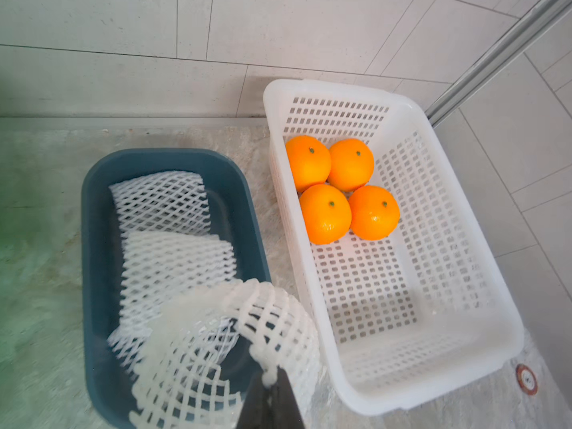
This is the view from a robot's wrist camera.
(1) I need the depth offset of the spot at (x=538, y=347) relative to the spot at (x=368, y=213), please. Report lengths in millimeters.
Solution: Approx. 143 mm
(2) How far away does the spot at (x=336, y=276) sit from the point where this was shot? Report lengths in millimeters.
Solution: Approx. 365 mm
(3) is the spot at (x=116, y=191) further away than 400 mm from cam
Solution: No
